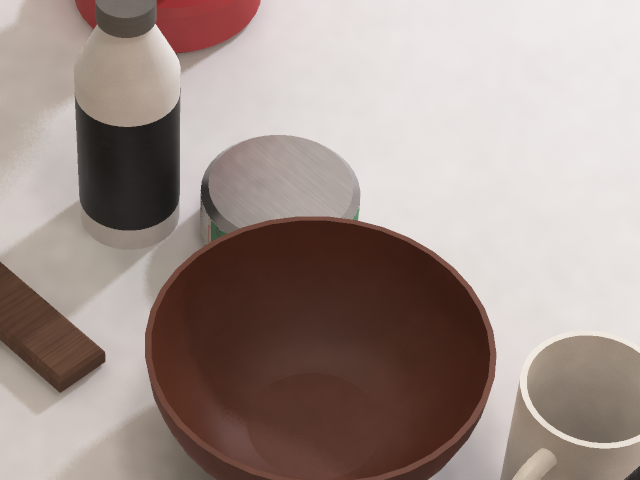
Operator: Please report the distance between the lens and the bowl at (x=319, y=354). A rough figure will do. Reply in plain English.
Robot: Roughly 107 centimeters.
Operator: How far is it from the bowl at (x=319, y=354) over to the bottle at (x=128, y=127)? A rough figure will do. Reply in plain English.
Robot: Around 15 centimeters, point to point.
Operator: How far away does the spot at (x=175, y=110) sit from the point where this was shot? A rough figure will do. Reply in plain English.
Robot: I'd estimate 107 centimeters.
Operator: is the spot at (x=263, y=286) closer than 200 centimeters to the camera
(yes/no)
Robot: yes
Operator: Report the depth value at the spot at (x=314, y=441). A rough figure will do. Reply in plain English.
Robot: Estimated at 103 centimeters.
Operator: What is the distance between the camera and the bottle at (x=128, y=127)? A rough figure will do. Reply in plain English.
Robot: 105 centimeters from the camera.
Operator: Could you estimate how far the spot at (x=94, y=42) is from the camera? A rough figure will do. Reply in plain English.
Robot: Close to 104 centimeters.
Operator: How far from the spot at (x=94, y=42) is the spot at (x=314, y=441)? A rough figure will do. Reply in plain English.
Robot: Close to 23 centimeters.
